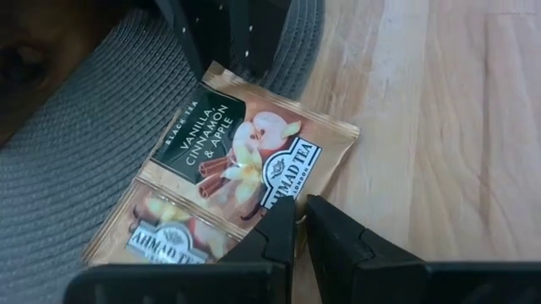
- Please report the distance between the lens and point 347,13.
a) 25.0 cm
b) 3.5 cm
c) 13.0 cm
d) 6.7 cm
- c
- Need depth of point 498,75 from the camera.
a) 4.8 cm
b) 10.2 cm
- b
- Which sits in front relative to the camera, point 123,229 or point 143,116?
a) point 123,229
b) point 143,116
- a
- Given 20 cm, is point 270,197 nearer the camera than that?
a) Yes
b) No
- a
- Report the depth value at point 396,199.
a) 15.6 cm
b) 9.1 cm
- b
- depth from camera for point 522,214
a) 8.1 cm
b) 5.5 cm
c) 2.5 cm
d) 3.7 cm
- a
